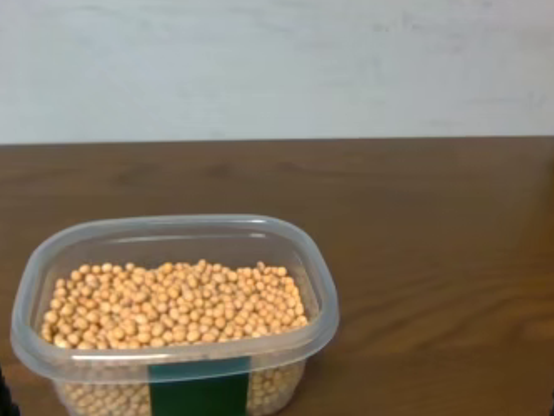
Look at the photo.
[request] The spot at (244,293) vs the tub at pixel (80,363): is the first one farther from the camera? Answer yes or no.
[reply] Yes
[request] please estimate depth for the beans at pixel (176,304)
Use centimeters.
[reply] Close to 27.7 cm.
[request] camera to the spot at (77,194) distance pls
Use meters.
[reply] 0.495 m, roughly.
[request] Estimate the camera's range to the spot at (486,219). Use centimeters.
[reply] Looks like 49.3 cm.
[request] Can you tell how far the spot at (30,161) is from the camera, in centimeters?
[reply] 54.9 cm from the camera.
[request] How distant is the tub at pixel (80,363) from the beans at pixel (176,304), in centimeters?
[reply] Best guess: 5.9 cm.
